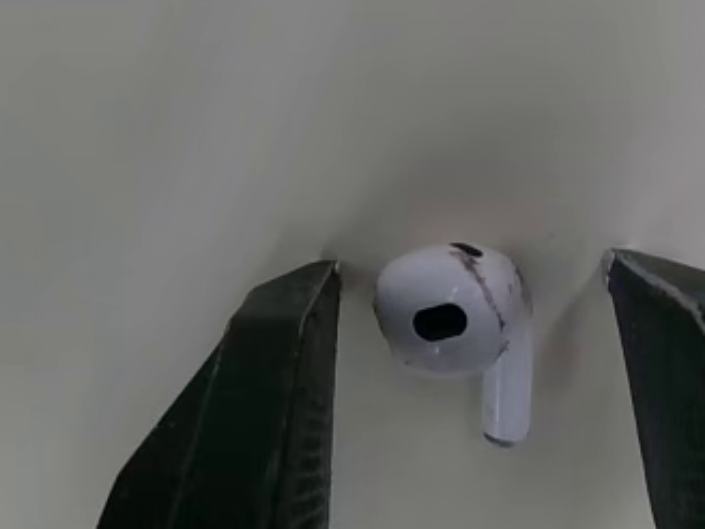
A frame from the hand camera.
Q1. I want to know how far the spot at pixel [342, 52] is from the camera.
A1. Approx. 9.3 cm.

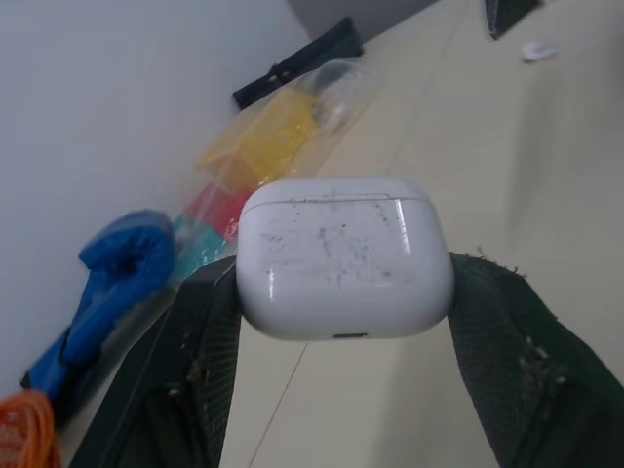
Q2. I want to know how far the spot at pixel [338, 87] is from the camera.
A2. Approx. 61.2 cm.

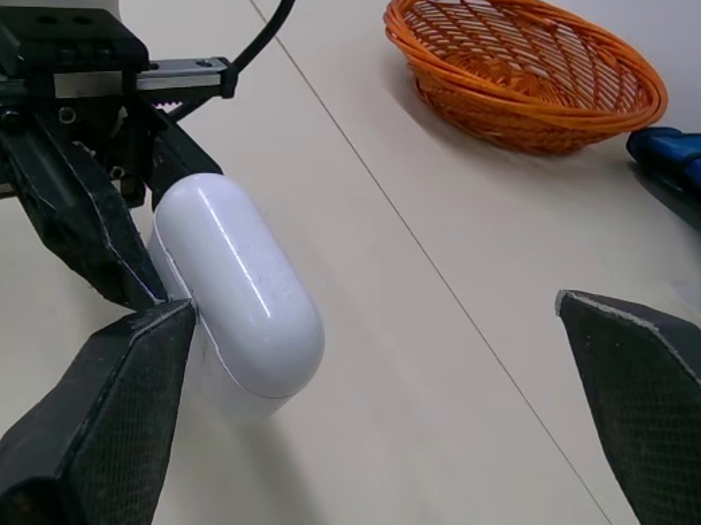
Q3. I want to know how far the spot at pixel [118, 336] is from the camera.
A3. Approx. 7.6 cm.

